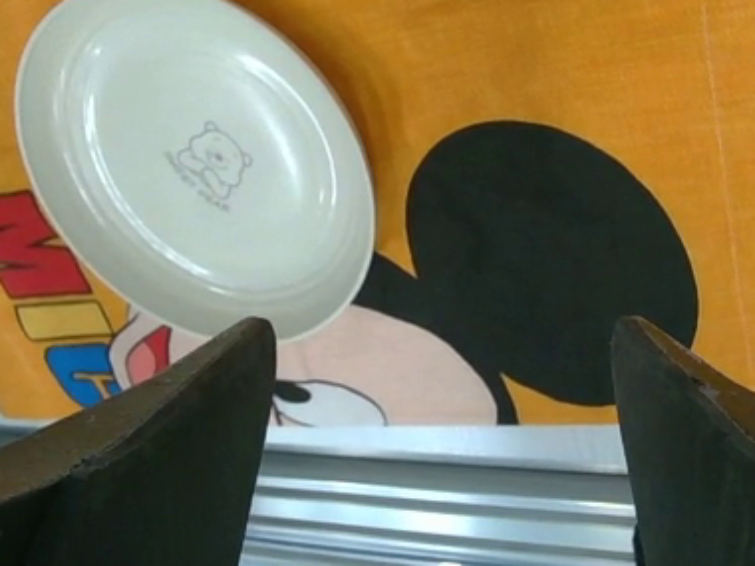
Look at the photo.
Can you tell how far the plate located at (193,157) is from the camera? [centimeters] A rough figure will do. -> 40
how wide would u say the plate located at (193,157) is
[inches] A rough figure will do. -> 8
